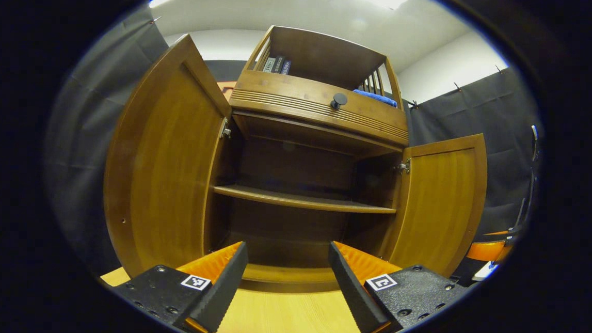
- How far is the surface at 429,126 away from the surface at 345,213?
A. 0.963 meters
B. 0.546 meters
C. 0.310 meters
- A
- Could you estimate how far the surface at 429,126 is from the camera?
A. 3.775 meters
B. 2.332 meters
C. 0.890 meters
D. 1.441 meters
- C
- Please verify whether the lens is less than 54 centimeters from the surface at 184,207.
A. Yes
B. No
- A
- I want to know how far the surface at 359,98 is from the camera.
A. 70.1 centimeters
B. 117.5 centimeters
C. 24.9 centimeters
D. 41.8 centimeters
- D
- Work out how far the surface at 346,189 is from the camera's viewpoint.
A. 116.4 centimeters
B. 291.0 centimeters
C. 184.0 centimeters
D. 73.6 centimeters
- D
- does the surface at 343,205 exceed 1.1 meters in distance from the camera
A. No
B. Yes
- A
